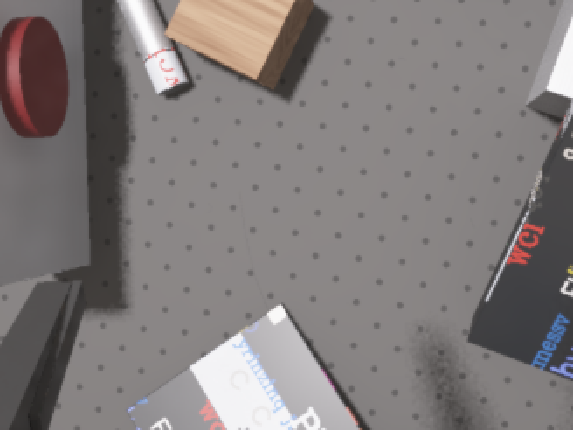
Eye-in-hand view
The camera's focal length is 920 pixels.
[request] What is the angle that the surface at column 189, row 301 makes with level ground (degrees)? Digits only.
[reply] 0
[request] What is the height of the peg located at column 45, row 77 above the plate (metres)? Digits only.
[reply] 0.008
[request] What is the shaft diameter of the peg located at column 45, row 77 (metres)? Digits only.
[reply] 0.044
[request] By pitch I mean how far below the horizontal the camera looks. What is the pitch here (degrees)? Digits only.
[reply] 81
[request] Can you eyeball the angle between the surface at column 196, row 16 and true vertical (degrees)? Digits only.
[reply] 90
